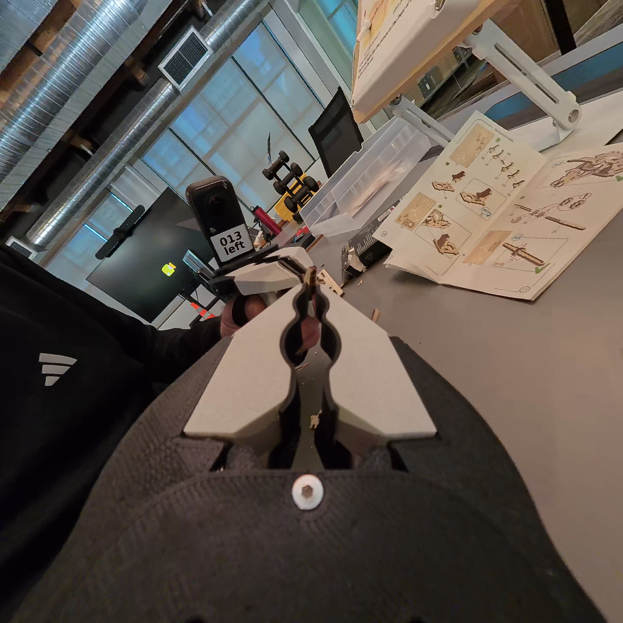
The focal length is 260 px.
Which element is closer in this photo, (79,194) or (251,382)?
(251,382)

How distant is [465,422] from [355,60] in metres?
0.529

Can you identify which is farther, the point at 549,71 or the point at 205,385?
the point at 549,71

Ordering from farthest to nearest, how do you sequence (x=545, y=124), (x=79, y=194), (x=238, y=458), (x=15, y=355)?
(x=79, y=194), (x=545, y=124), (x=15, y=355), (x=238, y=458)

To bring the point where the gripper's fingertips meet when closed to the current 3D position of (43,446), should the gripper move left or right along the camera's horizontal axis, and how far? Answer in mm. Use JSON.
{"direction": "left", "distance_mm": 219}

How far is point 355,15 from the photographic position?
411.3 cm

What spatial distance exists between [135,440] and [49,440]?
249 millimetres

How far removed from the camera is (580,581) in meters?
0.097

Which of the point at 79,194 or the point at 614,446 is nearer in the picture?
the point at 614,446

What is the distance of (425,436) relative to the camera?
0.064 meters

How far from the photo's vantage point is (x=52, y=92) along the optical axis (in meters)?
2.340

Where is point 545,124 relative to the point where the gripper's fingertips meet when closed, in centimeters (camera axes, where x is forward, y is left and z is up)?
(16.1, -28.1, 21.0)

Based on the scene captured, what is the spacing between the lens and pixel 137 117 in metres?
3.536

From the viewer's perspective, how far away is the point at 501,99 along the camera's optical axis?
0.486 meters

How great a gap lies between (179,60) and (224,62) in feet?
3.346

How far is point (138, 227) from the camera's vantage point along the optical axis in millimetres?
3433

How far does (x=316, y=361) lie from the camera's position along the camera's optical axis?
0.331 m

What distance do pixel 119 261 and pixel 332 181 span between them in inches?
150.91

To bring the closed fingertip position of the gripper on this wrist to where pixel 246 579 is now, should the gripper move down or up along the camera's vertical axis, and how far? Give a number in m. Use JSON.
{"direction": "down", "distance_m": 0.055}

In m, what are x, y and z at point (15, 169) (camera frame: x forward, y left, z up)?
(2.582, 2.925, 1.402)

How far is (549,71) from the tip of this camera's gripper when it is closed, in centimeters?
60.0

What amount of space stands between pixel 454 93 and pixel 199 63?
3470mm

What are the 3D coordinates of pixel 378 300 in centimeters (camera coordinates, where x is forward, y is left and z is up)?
(32.4, -8.3, 1.3)

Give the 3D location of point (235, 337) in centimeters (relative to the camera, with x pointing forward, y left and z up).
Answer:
(9.3, 2.7, -0.9)

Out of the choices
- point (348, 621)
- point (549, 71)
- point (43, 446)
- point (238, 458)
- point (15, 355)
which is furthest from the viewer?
point (549, 71)

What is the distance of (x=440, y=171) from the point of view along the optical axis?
0.279 meters

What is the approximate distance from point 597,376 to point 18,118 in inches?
153.21
